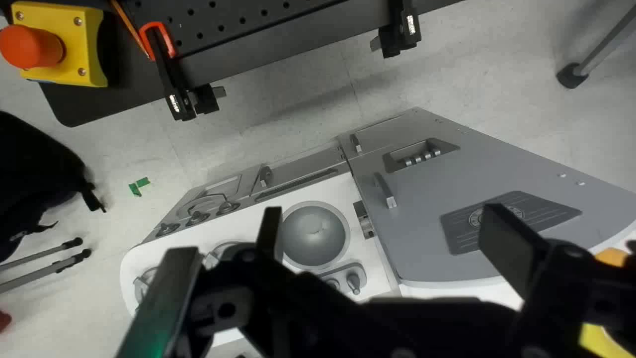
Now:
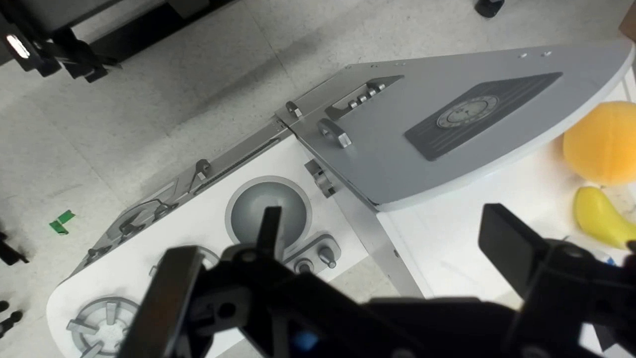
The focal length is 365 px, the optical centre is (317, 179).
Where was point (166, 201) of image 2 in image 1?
[229, 197]
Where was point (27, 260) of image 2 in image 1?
[104, 210]
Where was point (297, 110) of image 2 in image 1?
[358, 146]
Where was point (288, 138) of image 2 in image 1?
[344, 175]
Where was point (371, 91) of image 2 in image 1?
[427, 154]
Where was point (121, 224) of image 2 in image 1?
[190, 207]
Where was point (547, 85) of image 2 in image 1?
[566, 219]
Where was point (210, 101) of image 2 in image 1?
[284, 111]
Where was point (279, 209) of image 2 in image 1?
on the gripper
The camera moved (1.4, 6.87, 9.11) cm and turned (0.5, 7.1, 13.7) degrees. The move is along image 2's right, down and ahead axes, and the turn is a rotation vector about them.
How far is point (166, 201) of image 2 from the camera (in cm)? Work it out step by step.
In image 1: (229, 197)
Lens distortion: small
Corrected for the turn = (229, 197) rotated by (-0.5, -7.1, -13.7) degrees = (187, 228)
Disparity in y = 228 - 201 = 27 px
Pixels from centre = 228 - 179 = 49 px
Depth = (focal length × move down - pixels from centre × move ahead) / disparity = (365 × 6.87 - 49 × 9.11) / 27 = (2507.55 - 446.39) / 27 = 2061.16 / 27 = 76.3 cm
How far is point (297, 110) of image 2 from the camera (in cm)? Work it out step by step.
In image 1: (358, 146)
Lens distortion: small
Corrected for the turn = (358, 146) rotated by (-0.5, -7.1, -13.7) degrees = (304, 146)
Disparity in y = 146 - 110 = 36 px
Pixels from centre = 146 - 179 = -33 px
Depth = (focal length × move down - pixels from centre × move ahead) / disparity = (365 × 6.87 - (-33) × 9.11) / 36 = (2507.55 - (-300.63)) / 36 = 2808.18 / 36 = 78.0 cm
